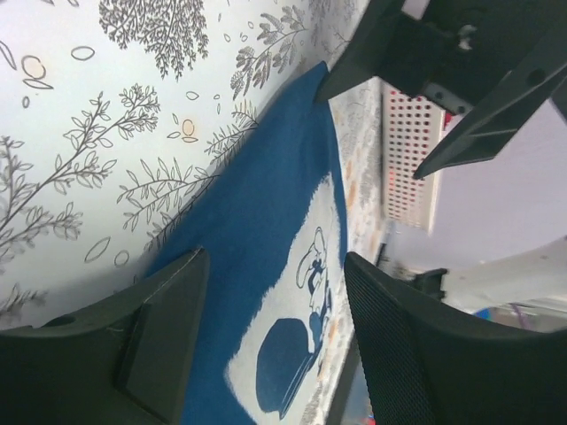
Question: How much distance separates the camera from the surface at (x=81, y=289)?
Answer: About 116 mm.

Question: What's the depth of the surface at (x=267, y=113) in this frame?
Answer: About 208 mm.

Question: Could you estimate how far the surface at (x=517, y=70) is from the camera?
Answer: About 192 mm.

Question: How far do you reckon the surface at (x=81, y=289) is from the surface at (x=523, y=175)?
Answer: About 823 mm.

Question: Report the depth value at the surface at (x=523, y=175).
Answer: About 701 mm.

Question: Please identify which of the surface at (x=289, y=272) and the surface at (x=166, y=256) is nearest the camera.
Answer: The surface at (x=166, y=256).

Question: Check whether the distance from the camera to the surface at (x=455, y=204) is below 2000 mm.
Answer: Yes.

